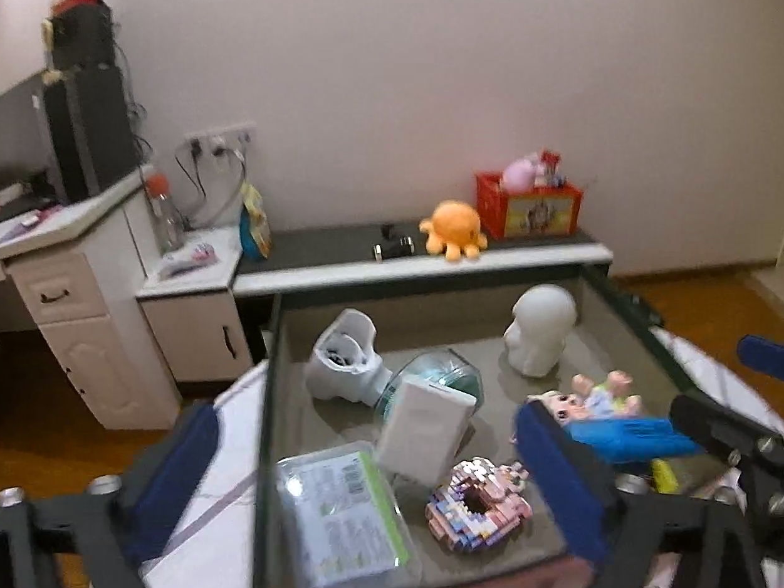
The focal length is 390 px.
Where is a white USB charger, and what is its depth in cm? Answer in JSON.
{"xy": [424, 432], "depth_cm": 18.1}
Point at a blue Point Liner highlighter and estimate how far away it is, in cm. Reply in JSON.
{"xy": [630, 438], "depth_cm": 14.9}
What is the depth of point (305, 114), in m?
1.099
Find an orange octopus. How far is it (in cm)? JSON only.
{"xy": [452, 237], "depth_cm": 105.5}
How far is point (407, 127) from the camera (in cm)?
114.9
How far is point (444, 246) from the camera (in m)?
1.086
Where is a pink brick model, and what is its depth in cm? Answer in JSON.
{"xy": [477, 507], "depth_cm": 17.5}
